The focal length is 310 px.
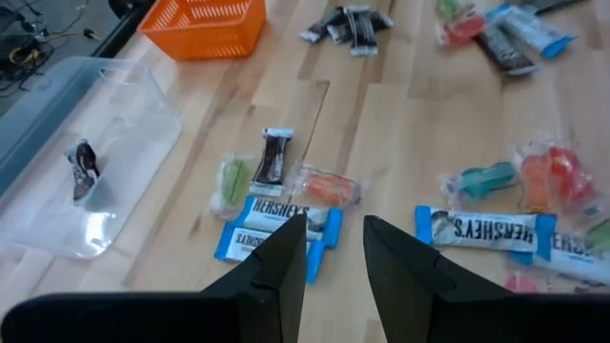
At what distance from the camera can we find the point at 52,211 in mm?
338

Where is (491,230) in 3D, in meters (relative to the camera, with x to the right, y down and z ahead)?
(0.131, 0.040, 0.220)

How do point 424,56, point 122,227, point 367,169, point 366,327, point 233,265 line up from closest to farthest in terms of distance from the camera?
point 366,327 < point 233,265 < point 367,169 < point 122,227 < point 424,56

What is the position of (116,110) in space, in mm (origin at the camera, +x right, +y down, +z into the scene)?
(-255, -86, 408)

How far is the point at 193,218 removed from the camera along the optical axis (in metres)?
0.30

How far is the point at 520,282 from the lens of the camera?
0.21 meters

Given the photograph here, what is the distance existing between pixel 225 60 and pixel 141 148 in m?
0.16

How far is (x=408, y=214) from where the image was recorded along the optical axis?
0.26m

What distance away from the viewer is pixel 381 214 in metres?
0.26

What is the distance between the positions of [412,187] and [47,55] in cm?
317.7

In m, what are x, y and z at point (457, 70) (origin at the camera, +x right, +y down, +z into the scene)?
(0.158, -0.110, 0.325)

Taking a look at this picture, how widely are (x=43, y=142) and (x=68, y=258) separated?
0.19 metres

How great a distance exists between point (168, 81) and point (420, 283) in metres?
0.44

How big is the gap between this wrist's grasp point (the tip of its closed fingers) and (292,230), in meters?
0.02

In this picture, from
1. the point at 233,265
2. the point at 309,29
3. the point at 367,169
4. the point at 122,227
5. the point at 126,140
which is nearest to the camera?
the point at 233,265

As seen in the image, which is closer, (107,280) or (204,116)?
(107,280)

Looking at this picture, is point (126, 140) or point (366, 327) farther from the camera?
point (126, 140)

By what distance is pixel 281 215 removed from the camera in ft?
0.88

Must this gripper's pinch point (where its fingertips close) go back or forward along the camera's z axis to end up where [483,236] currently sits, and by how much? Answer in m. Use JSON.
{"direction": "forward", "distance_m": 0.112}

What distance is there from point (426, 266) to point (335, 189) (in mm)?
210

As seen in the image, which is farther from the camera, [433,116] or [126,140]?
[126,140]

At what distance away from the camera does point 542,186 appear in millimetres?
227

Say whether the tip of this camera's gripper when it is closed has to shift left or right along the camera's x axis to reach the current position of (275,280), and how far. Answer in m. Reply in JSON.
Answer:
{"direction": "left", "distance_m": 0.016}

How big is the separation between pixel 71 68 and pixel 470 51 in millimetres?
456

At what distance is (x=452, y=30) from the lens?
34.7cm

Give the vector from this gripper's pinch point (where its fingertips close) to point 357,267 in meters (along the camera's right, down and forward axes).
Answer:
(0.029, 0.054, 0.133)

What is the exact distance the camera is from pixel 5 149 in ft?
1.23
